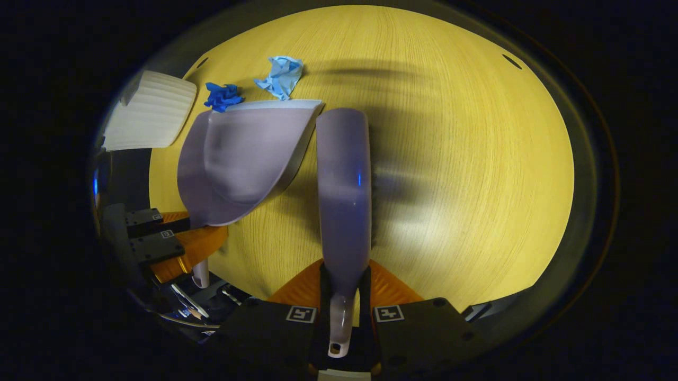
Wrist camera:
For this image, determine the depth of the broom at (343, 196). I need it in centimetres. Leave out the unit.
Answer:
10.4
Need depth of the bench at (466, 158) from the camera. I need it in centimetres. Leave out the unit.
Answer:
12.7
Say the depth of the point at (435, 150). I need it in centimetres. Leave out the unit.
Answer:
13.4
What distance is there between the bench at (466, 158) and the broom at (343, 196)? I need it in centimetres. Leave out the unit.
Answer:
12.9
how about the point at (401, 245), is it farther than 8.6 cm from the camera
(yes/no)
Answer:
yes
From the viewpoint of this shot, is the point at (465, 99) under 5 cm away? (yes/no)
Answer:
no
